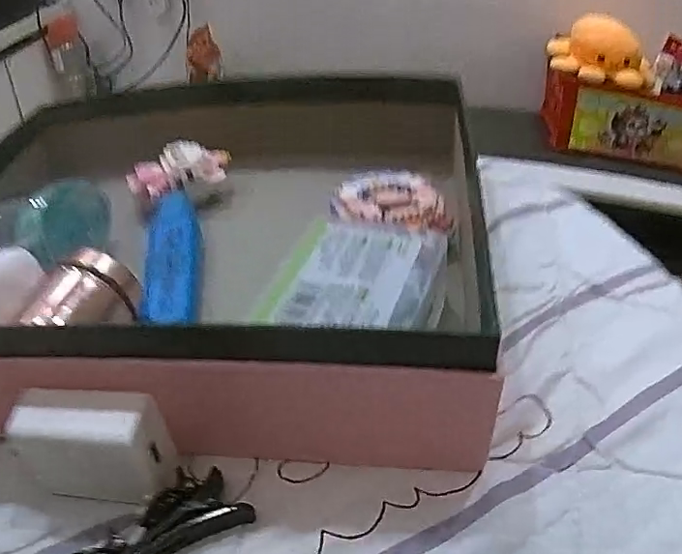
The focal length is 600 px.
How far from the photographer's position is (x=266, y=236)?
30.0 cm

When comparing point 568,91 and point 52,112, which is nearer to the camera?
point 52,112

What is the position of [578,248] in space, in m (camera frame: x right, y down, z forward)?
(0.118, -0.018, 0.285)

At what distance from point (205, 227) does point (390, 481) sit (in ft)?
0.591

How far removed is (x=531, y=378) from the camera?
21.6cm

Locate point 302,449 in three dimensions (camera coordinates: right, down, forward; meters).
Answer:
(-0.013, 0.055, 0.187)

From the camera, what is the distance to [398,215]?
0.266 metres

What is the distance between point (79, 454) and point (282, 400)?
0.220 feet

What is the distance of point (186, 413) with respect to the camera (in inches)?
7.19

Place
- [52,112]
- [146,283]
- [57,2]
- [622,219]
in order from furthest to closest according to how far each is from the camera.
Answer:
[57,2], [622,219], [52,112], [146,283]

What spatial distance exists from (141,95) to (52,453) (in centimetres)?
26.2

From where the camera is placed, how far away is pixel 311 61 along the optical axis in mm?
1295

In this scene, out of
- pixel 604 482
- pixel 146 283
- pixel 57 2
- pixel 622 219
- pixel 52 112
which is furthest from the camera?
pixel 57 2

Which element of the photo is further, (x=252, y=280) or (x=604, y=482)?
(x=252, y=280)

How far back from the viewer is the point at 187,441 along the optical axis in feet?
0.626

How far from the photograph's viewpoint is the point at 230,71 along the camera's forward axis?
1.332 meters

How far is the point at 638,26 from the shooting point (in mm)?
1111

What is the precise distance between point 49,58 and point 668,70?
134.8 cm

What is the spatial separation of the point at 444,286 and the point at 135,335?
0.111 metres

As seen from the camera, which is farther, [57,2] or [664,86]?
[57,2]

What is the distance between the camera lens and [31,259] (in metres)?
0.231

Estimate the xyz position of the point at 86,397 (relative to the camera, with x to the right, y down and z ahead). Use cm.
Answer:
(-8.2, 3.6, 17.7)

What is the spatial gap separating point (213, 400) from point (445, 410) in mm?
71
